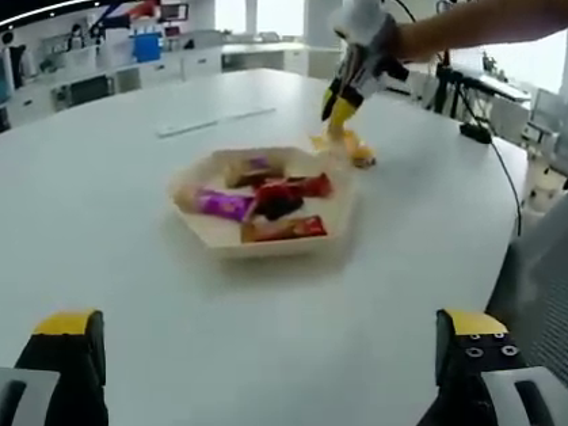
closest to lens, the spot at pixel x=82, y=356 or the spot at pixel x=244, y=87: The spot at pixel x=82, y=356.
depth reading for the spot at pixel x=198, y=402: 15.3 centimetres.
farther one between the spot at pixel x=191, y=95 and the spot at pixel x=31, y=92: The spot at pixel x=31, y=92.
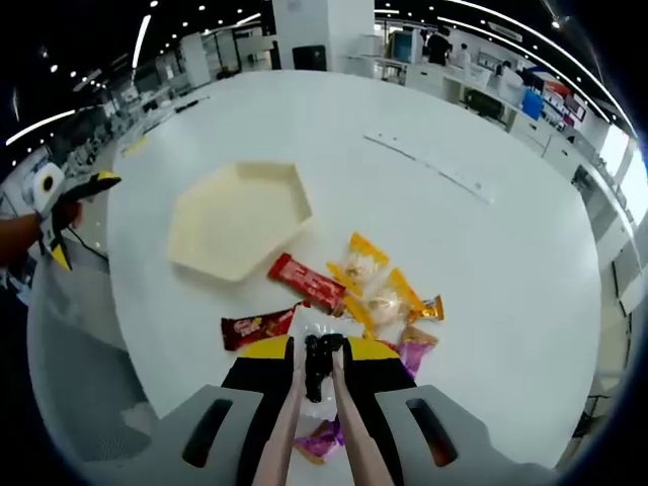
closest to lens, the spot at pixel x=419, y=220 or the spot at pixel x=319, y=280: The spot at pixel x=319, y=280.
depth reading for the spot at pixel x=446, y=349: 17.8 centimetres.
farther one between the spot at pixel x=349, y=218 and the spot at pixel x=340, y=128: The spot at pixel x=340, y=128.
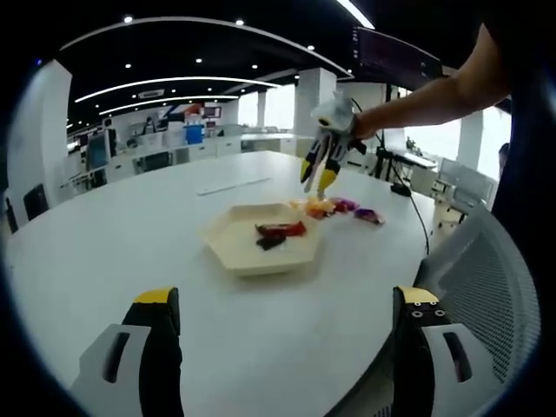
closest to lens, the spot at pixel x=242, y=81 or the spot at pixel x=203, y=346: The spot at pixel x=203, y=346.
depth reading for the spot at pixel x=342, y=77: 401.1 centimetres.
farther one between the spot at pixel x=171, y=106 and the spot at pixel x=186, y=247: The spot at pixel x=171, y=106.
